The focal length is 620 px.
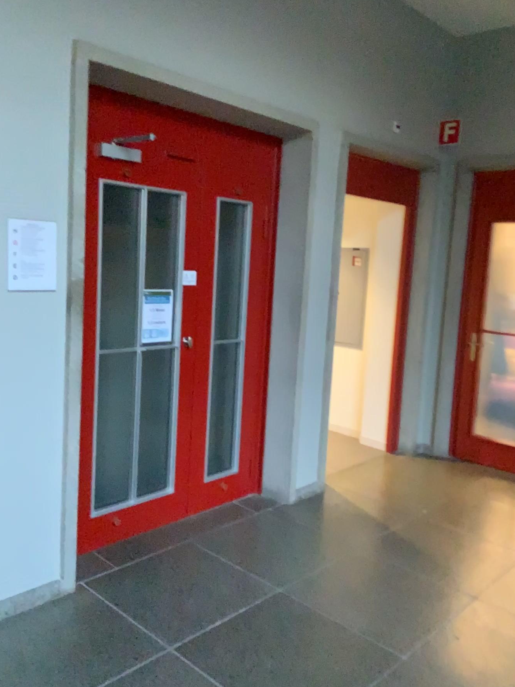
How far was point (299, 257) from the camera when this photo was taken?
3.99 meters

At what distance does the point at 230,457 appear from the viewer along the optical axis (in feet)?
13.3

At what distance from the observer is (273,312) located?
402cm

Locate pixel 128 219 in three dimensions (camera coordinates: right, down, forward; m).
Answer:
(-0.67, -0.64, 3.17)

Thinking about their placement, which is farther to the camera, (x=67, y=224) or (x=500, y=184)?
(x=500, y=184)

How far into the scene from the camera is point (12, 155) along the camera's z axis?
2461 mm

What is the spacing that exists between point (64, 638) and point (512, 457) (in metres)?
3.59

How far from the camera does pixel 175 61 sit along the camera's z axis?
2952mm

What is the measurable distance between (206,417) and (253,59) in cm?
210

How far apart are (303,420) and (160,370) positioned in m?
1.16

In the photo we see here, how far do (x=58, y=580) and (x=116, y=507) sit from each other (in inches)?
22.5

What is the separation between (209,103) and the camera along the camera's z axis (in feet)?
10.4

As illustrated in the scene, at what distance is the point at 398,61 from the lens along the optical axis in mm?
4356

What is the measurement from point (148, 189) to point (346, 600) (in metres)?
2.29

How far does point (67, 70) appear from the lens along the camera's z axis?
8.48ft

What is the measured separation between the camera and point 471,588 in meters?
3.17

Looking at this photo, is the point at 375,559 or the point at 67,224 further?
the point at 375,559

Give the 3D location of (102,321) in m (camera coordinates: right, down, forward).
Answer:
(-0.80, -0.11, 3.16)

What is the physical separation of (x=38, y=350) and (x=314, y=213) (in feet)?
6.55

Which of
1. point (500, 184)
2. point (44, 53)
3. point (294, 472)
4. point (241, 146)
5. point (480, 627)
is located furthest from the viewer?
point (500, 184)

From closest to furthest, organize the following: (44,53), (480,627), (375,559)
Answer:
(44,53), (480,627), (375,559)

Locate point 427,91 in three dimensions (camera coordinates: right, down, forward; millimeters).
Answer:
(1324, -1958, 4718)
